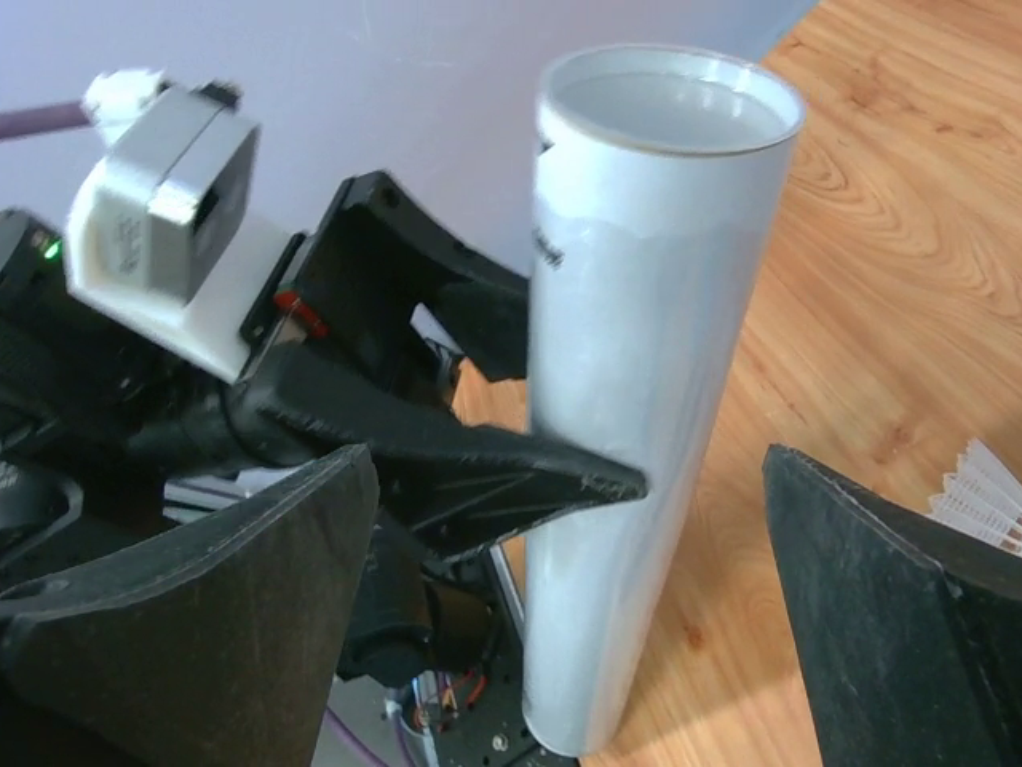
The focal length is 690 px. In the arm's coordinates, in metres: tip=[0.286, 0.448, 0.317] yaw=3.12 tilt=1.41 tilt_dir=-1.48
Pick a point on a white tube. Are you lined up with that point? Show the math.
White tube: pixel (668, 120)
Spot straight below the gripper: (903, 627)
Error right in the image ≈ 0.030 m (measured parallel to the ground, though from here the point appears left of the landing spot)
Error up in the image ≈ 0.101 m
Image right, in the arm's axes = (cos(yaw), sin(yaw)) = (cos(3.12), sin(3.12)) = (-1.000, 0.022)
Image up, in the arm's axes = (-sin(yaw), cos(yaw)) = (-0.022, -1.000)
Move = error right × image right + error up × image up = 0.030 × (-1.000, 0.022) + 0.101 × (-0.022, -1.000) = (-0.032, -0.100) m
New position = tip + move = (0.286, 0.448) + (-0.032, -0.100) = (0.254, 0.348) m
Length of the move = √((-0.032)² + (-0.100)²) = 0.105 m
Lined up (within 0.02 m)? 0.105 ≥ 0.02, so no
